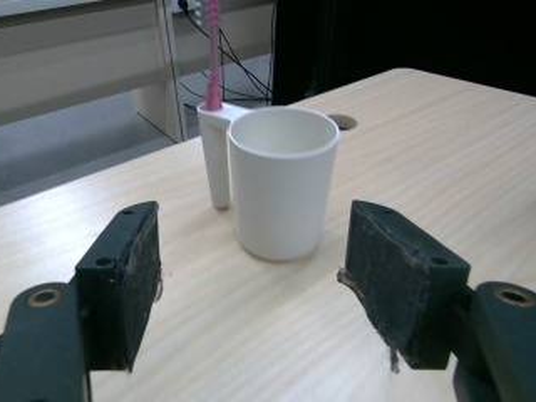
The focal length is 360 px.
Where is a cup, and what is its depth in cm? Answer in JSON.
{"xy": [283, 178], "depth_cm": 22.8}
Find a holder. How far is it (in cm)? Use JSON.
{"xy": [216, 154], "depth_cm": 29.9}
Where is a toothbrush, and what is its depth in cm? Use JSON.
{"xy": [211, 51], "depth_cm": 24.7}
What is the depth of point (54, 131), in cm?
208.9
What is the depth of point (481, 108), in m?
0.473
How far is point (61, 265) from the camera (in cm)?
29.3
